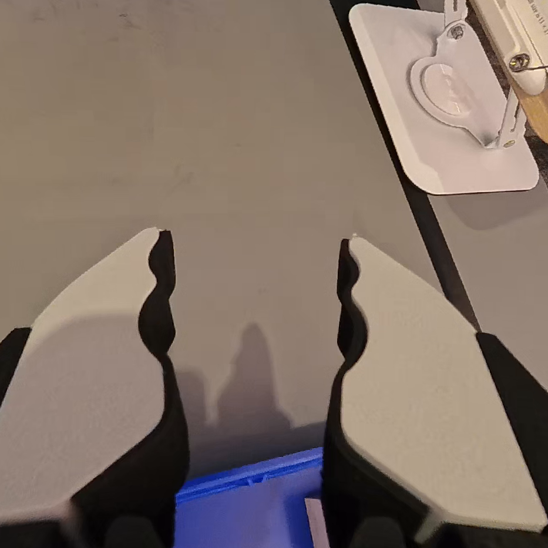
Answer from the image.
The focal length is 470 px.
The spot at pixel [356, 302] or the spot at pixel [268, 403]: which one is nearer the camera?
The spot at pixel [356, 302] is closer to the camera.

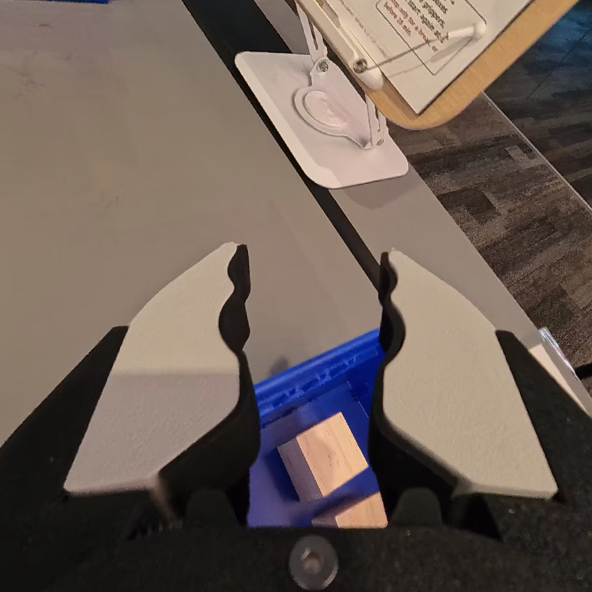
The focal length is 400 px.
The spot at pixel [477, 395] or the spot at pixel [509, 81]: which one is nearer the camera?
The spot at pixel [477, 395] is closer to the camera.

